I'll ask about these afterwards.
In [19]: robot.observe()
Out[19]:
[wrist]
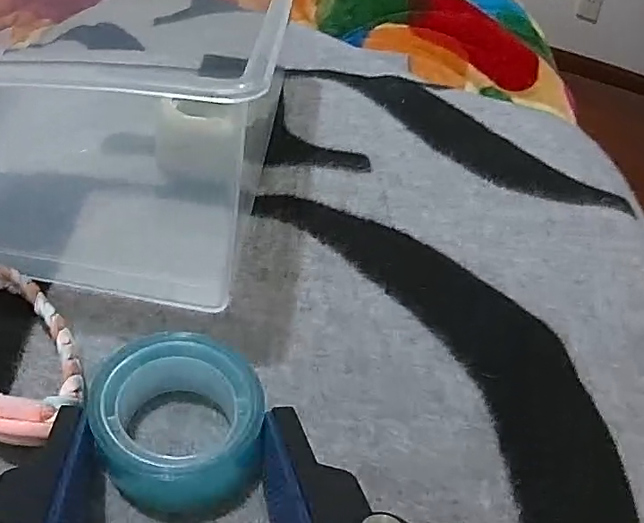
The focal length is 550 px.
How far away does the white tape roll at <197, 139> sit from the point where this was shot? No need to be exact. approximately 4 inches
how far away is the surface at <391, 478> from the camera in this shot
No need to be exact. approximately 5 inches
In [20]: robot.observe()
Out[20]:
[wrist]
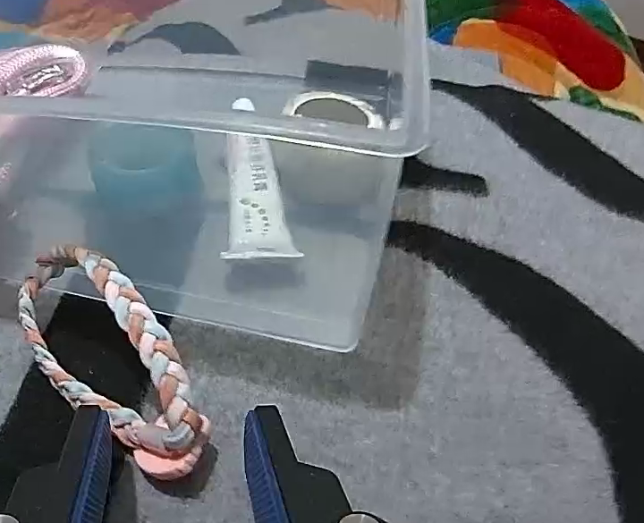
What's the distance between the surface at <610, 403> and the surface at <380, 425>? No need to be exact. approximately 3 inches
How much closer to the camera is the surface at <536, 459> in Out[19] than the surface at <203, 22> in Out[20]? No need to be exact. 4 inches
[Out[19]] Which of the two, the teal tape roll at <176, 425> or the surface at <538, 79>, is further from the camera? the surface at <538, 79>
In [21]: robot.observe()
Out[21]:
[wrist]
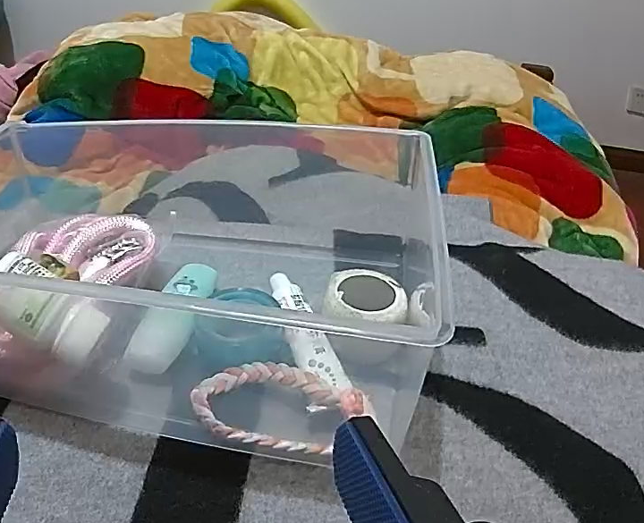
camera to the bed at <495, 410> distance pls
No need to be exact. approximately 9 inches
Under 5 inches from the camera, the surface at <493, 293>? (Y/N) N
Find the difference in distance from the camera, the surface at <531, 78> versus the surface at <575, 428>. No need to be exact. approximately 26 inches
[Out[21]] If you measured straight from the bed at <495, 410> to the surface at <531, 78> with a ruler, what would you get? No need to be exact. approximately 31 inches
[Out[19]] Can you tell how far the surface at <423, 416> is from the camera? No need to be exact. approximately 5 inches
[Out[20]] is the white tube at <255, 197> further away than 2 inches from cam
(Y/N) Y
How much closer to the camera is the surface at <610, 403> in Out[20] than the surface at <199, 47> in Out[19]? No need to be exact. 5 inches
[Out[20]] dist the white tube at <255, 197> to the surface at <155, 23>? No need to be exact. approximately 7 inches
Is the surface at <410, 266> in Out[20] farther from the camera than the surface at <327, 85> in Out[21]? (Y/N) N
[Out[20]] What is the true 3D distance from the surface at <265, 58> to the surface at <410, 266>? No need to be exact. approximately 6 inches
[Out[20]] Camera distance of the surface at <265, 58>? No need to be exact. approximately 10 inches
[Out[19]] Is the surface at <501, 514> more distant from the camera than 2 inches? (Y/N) Y
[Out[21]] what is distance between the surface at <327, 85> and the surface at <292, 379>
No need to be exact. approximately 29 inches
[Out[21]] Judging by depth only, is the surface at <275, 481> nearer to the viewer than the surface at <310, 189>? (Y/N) Y
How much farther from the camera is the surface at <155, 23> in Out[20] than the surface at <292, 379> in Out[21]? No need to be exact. 3 inches
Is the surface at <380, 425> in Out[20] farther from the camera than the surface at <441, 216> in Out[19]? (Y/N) N
